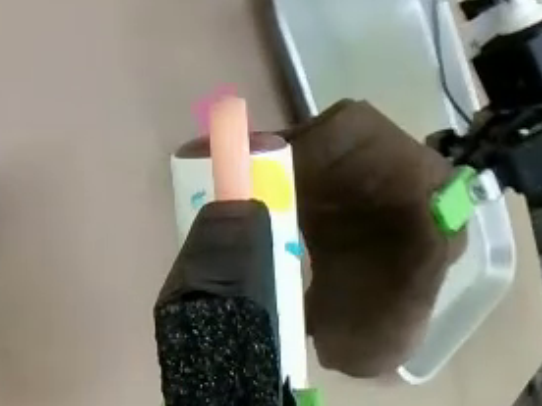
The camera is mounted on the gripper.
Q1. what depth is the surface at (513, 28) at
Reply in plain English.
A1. Maybe 17.2 inches.

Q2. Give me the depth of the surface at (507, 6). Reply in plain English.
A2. Roughly 17.2 inches.

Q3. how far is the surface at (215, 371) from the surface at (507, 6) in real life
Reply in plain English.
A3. 15.8 inches

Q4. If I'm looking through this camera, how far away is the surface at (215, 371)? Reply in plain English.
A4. It's about 4.2 inches away.

